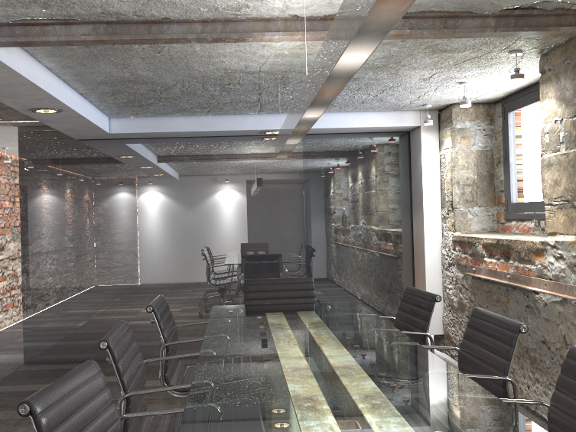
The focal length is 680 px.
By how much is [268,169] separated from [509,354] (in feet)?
13.0

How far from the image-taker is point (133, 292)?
615 centimetres

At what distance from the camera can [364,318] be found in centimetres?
358

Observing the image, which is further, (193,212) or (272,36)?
(193,212)

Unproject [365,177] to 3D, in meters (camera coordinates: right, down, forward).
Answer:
(0.71, -0.35, 6.29)

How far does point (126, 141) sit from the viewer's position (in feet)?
20.2

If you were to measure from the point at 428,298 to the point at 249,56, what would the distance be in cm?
162

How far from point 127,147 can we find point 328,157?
1.85 m

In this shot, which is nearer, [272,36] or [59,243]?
[272,36]

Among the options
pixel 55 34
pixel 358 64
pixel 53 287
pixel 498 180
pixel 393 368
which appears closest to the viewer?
pixel 358 64

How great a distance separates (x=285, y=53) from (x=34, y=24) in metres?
1.35

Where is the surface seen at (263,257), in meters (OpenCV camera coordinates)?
(-0.23, 0.38, 6.25)

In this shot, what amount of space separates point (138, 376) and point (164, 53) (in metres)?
1.79

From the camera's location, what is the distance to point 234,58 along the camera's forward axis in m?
3.79

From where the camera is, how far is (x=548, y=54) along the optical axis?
3897 mm

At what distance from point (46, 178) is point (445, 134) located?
3.56m

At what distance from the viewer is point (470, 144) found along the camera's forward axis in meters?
5.65

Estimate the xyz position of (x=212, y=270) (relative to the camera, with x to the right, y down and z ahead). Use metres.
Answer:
(-0.70, 0.50, 6.21)

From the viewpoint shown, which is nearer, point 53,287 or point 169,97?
point 169,97

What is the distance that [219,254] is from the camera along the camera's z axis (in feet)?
20.4

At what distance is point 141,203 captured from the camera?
6163 mm

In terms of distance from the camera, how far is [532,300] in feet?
13.7

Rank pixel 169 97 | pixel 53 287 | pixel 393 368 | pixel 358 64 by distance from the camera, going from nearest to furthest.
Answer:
1. pixel 358 64
2. pixel 393 368
3. pixel 169 97
4. pixel 53 287
